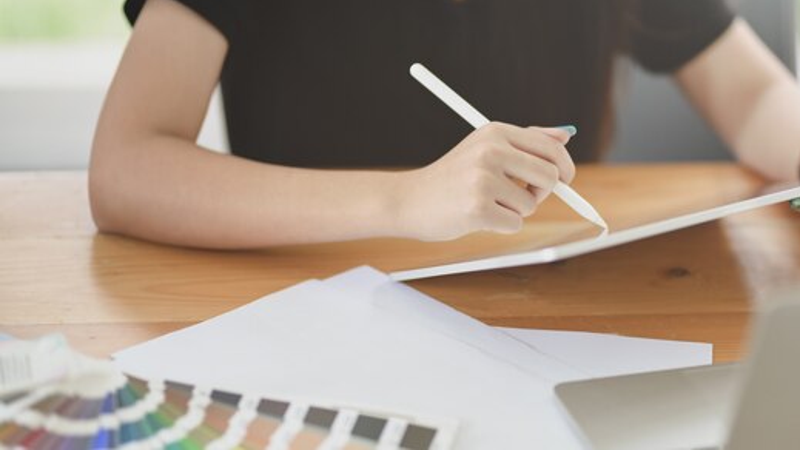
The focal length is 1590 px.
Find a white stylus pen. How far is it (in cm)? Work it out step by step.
Pixel: (481, 122)
Edges: (412, 65), (608, 228)
Size in pixels = √((608 − 412)² + (228 − 65)²) = 255 px
Actual size ≈ 16.0 cm
Depth = focal length × actual size ÷ size in pixels = 1590 × 16.0 ÷ 255 = 99.8 cm
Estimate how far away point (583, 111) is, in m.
1.447
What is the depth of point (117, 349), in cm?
91.2
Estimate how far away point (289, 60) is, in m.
1.348
